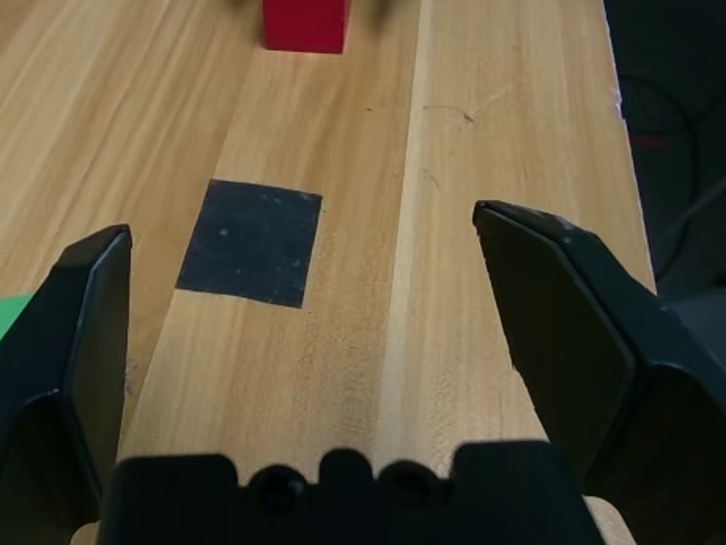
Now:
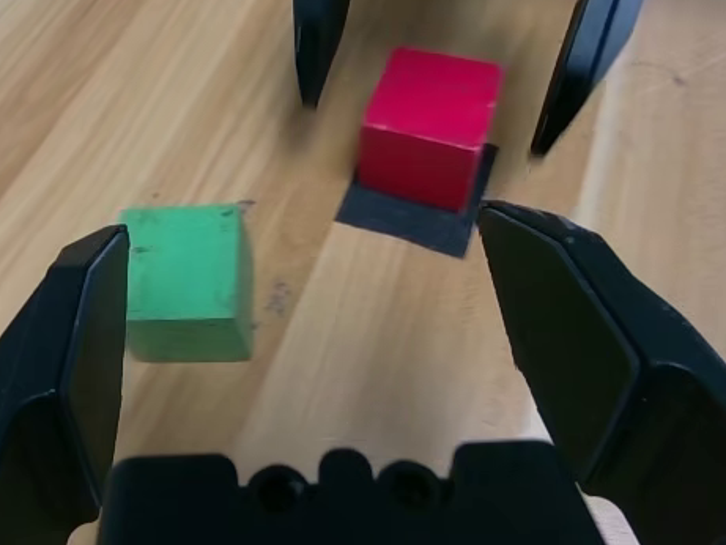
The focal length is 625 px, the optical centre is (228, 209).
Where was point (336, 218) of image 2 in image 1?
[177, 284]
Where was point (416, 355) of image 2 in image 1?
[264, 410]
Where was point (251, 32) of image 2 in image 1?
[82, 111]
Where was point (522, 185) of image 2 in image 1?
[346, 229]
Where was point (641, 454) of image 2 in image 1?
on the gripper
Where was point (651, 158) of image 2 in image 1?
[453, 189]
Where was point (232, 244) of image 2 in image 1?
hidden
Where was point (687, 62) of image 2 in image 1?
[473, 100]
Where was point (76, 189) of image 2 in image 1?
out of view
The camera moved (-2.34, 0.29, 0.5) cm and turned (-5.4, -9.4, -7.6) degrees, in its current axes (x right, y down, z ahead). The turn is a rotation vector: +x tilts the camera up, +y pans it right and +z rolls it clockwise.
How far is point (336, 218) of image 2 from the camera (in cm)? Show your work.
In image 1: (177, 284)
Lens distortion: small
Without the rotation = (177, 284) rotated by (5.4, 9.4, 7.6) degrees = (274, 224)
Disparity in x = 274 - 336 = -62 px
Pixels from centre = 274 - 228 = 46 px
Depth = (focal length · move right - pixels from centre · move ahead) / disparity = (625 · (-2.34) - 46 · 0.5) / (-62) = (-1462.5 - 23) / (-62) = -1485.5 / (-62) = 24.0 cm
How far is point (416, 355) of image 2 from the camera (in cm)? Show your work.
In image 1: (264, 410)
Lens distortion: small
Without the rotation = (264, 410) rotated by (5.4, 9.4, 7.6) degrees = (343, 360)
Disparity in x = 343 - 416 = -73 px
Pixels from centre = 343 - 228 = 115 px
Depth = (focal length · move right - pixels from centre · move ahead) / disparity = (625 · (-2.34) - 115 · 0.5) / (-73) = (-1462.5 - 57.5) / (-73) = -1520 / (-73) = 20.8 cm
